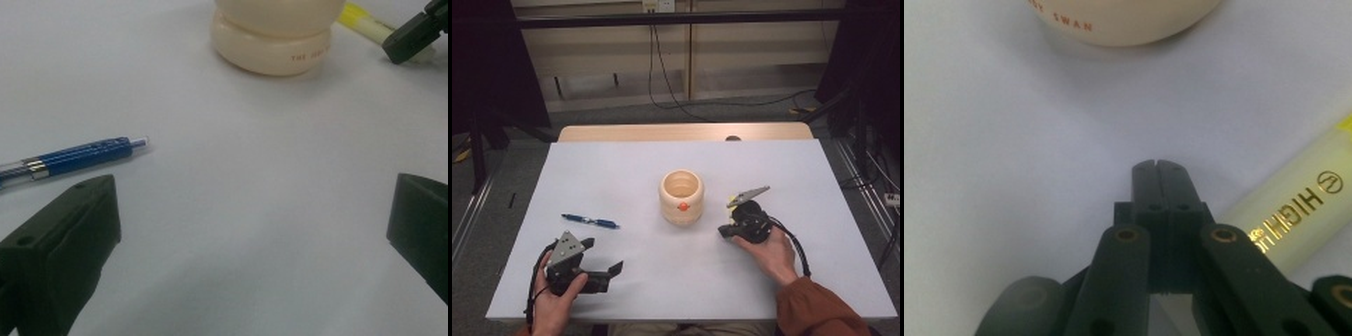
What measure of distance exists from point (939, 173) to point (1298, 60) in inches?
6.13

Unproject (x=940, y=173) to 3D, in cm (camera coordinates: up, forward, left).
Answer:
(-0.3, 12.8, 7.9)

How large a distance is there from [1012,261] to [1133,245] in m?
0.07

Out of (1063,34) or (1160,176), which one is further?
(1063,34)

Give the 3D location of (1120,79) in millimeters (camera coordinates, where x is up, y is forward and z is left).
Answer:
(38, 131, 3)

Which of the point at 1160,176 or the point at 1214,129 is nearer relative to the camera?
the point at 1160,176

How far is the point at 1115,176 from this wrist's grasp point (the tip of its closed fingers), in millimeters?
15

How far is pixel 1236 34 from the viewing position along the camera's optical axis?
0.13 meters

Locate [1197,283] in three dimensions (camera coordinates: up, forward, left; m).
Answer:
(-0.028, 0.074, -0.017)

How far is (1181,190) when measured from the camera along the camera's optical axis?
3.23 inches

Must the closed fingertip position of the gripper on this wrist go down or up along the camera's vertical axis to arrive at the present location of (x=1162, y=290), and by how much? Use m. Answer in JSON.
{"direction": "down", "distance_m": 0.025}

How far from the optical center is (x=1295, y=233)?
3.35 inches

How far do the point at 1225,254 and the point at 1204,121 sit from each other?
6.8 cm

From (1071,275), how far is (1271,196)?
75mm

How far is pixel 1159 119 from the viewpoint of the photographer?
0.401 feet

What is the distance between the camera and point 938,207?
0.402ft

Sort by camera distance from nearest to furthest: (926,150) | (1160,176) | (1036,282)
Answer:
(1036,282) < (1160,176) < (926,150)

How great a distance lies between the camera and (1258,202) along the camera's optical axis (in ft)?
0.35

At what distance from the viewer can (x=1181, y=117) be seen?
0.398 feet

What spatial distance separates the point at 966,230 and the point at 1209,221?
3.67 inches

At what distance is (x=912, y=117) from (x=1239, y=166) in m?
0.14

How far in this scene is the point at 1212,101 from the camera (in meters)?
0.12

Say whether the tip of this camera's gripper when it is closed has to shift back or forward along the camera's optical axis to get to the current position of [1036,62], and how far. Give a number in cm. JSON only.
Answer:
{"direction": "forward", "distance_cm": 2.9}

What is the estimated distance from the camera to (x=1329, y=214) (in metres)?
0.10

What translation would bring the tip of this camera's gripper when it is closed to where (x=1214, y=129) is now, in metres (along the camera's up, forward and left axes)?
(0.021, 0.005, -0.024)

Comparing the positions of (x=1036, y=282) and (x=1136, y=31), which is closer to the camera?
(x=1036, y=282)

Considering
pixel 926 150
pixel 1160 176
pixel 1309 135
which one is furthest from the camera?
pixel 926 150
